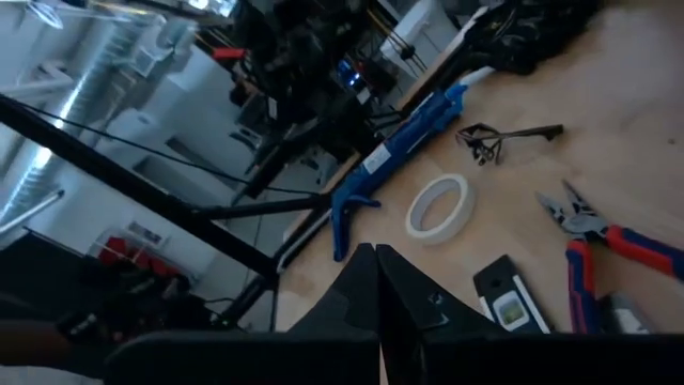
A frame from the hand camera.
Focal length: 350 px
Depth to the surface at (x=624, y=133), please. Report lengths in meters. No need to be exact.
0.32 m
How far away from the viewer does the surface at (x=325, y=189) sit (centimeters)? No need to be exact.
85 cm
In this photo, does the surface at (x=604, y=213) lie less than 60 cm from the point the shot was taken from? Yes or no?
yes
